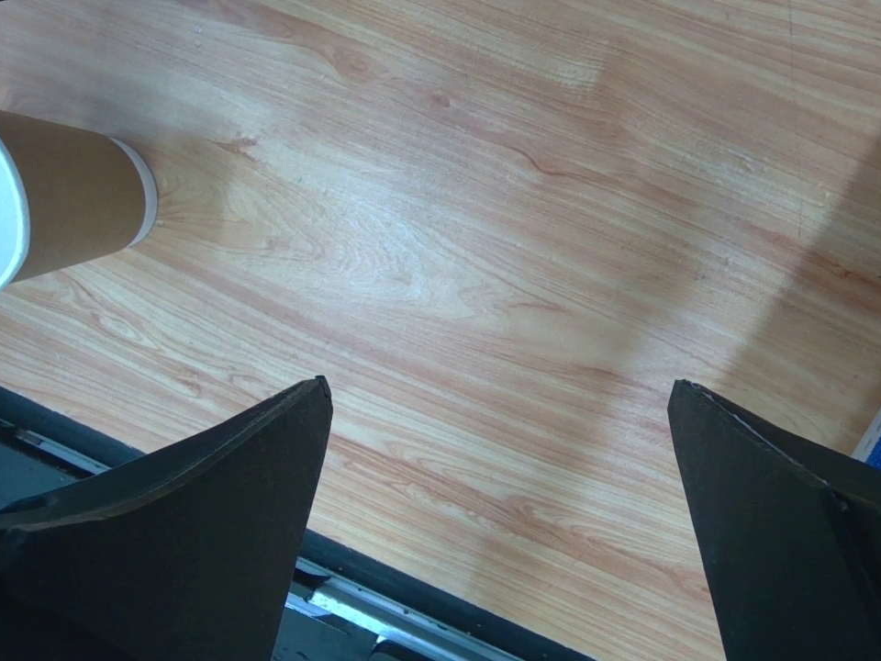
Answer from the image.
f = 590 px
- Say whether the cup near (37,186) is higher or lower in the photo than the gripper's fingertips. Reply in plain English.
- In the photo, the cup near (37,186) appears higher than the gripper's fingertips.
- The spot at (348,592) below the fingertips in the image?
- Yes.
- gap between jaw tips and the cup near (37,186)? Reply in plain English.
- The distance separating the cup near (37,186) from the fingertips is 228mm.
